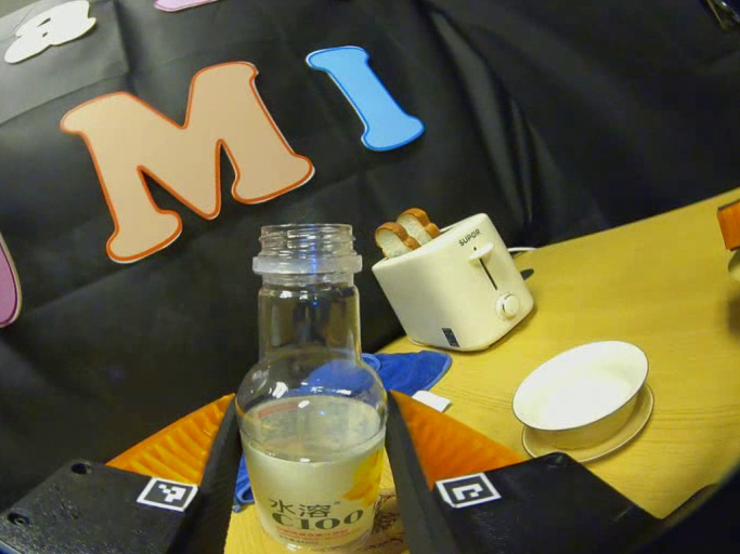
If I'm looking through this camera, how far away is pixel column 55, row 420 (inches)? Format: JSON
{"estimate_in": 12.3}
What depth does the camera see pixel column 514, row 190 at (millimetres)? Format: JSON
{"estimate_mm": 736}
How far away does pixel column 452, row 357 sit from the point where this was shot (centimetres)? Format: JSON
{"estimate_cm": 42.1}
